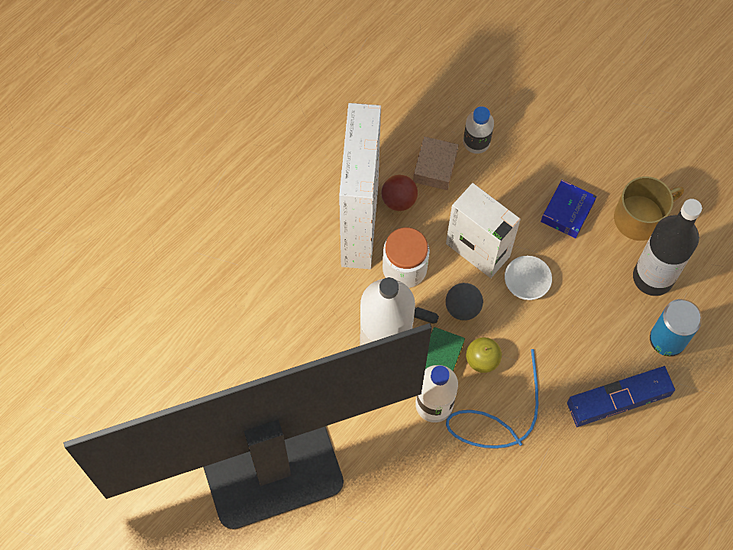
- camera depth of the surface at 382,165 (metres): 2.51
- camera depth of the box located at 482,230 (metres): 2.29
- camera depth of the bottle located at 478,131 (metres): 2.45
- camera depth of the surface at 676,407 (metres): 2.34
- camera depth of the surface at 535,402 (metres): 2.34
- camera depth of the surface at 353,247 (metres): 2.35
